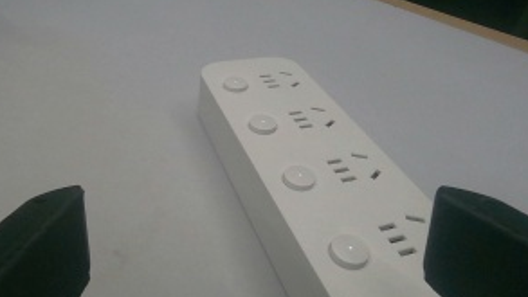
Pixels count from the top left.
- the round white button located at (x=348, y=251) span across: 1.4 cm
